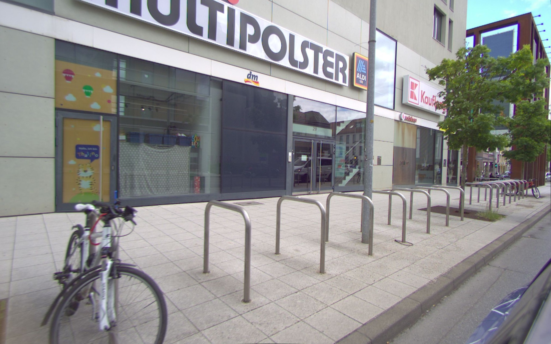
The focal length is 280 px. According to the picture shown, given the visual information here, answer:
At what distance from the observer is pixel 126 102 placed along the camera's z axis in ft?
28.2

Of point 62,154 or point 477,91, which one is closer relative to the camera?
point 62,154

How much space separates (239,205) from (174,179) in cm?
217

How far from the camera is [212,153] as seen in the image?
877 centimetres

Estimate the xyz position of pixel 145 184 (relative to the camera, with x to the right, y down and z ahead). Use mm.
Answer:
(-3492, 416, 7907)

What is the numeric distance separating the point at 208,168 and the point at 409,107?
13.2 meters

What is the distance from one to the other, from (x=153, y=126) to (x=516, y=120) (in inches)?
802

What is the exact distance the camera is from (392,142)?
15552mm

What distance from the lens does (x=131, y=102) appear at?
340 inches

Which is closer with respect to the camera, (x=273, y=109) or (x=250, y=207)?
(x=250, y=207)

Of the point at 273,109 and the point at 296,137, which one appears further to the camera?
the point at 296,137

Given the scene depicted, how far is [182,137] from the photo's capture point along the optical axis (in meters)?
8.51

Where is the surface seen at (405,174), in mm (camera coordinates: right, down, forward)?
(7817, 306, 16701)

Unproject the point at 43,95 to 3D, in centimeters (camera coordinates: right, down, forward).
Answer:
(-482, -150, 600)

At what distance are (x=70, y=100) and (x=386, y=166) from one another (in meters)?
13.9

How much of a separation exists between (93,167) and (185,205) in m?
2.32

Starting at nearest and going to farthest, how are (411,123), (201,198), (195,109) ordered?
(201,198)
(195,109)
(411,123)

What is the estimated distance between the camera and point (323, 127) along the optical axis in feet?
41.0

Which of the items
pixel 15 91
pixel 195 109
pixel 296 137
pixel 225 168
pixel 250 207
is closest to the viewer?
pixel 15 91

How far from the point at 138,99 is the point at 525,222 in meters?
12.1

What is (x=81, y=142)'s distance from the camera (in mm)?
6383

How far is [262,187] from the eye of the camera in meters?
9.90

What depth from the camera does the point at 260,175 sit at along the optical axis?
9.87m
